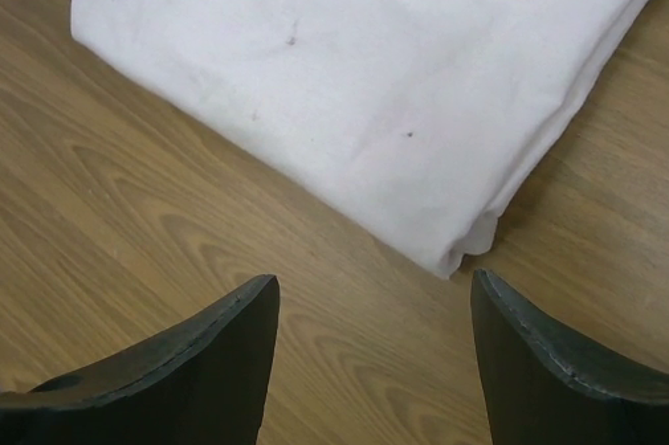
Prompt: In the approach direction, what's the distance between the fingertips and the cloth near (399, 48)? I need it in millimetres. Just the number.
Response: 125

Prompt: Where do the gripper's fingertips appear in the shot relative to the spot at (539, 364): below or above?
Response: above

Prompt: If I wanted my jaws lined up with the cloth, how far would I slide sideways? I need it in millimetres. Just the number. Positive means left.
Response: -9

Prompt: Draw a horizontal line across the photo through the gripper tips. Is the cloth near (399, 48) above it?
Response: yes

